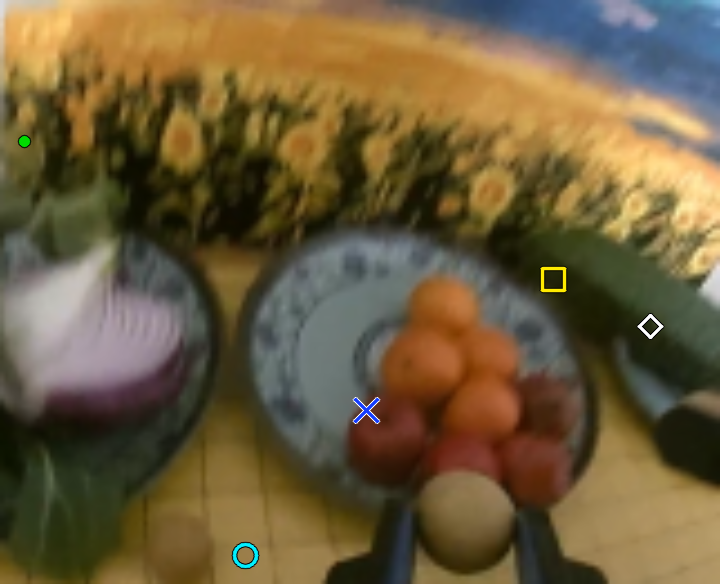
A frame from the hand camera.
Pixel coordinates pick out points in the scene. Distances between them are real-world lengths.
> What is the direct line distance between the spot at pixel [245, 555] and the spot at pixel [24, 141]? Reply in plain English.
Straight-line distance, the spot at pixel [245, 555] to the spot at pixel [24, 141]: 23.0 cm.
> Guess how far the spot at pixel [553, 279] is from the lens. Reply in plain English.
The spot at pixel [553, 279] is at a depth of 28.7 cm.
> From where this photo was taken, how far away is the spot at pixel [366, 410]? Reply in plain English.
The spot at pixel [366, 410] appears at a camera distance of 19.8 cm.
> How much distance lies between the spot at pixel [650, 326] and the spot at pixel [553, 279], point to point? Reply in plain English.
distance from the spot at pixel [650, 326] to the spot at pixel [553, 279] is roughly 6.1 cm
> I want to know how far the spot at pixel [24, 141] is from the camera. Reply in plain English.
From where the picture was taken, the spot at pixel [24, 141] is about 23.6 cm away.
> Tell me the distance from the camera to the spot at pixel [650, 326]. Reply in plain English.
The camera is separated from the spot at pixel [650, 326] by 26.6 cm.
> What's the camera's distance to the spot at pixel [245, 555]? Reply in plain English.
Looking through the camera, the spot at pixel [245, 555] is about 17.6 cm away.
